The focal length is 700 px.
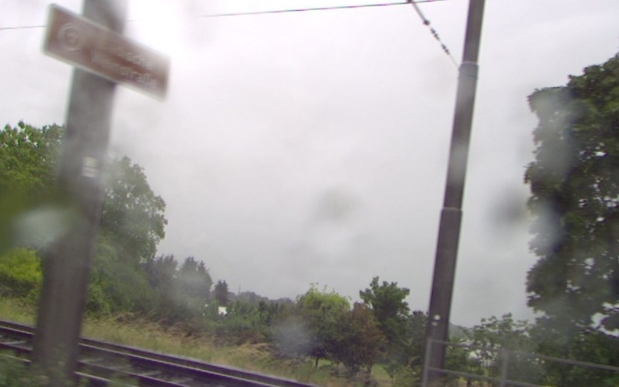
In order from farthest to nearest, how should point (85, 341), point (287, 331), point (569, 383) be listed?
point (287, 331) → point (85, 341) → point (569, 383)

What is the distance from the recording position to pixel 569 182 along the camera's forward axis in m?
12.8

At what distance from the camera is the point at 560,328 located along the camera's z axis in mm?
13323

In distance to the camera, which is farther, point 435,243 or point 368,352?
point 368,352

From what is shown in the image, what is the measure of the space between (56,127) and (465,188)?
5749 centimetres

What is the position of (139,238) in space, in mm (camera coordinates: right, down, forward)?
(-15844, 4041, 64496)

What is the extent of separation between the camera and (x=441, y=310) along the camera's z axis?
42.3ft

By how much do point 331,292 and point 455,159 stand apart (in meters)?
22.4

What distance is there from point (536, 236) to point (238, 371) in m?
6.24

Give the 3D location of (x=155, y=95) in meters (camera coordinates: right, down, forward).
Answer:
(-1.11, -0.67, 5.12)

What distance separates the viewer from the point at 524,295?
13.6 meters

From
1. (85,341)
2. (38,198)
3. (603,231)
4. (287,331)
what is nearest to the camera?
(85,341)

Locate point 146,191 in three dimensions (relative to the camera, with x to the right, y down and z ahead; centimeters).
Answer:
(-1599, -15, 6815)

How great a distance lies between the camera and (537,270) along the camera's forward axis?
13.4 metres

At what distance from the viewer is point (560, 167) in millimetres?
13040

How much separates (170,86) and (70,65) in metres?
0.81

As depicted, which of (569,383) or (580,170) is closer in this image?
(569,383)

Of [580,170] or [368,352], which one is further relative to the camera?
[368,352]

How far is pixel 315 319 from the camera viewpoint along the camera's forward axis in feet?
106

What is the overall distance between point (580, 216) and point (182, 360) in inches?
295

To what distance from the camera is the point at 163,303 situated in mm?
43108

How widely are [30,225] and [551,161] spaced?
29840mm

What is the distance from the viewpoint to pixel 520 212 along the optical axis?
13468 mm
